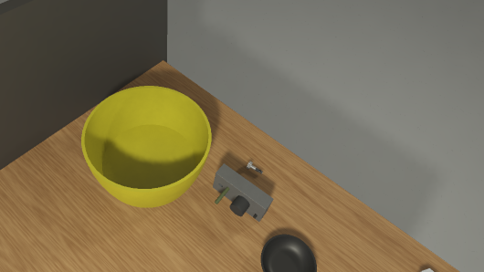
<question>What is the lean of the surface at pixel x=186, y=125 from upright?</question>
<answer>13 degrees</answer>
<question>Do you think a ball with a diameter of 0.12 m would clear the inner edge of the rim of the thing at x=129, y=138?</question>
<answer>yes</answer>
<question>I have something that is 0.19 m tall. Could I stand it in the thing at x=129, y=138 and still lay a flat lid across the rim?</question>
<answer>no</answer>
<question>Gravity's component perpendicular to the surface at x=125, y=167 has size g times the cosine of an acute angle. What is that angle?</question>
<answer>0 degrees</answer>
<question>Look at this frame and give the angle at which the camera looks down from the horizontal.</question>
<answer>54 degrees</answer>
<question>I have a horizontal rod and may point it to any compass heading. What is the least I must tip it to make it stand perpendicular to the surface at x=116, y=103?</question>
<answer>5 degrees</answer>
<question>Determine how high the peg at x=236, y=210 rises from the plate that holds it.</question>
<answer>0.02 m</answer>
